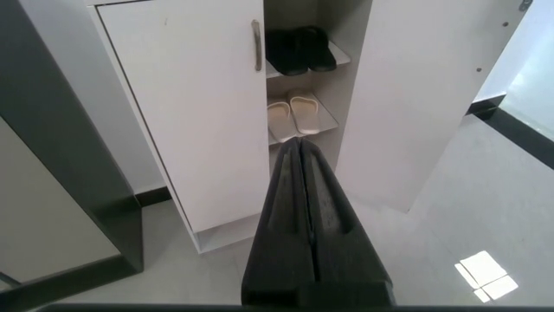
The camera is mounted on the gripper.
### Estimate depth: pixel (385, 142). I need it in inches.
~29.2in.

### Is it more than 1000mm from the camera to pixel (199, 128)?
No.

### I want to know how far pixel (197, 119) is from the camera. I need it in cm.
~56.4cm.

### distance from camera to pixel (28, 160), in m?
~0.498m.

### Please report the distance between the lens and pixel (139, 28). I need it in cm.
~41.7cm.

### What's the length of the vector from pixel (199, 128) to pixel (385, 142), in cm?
~46.7cm.

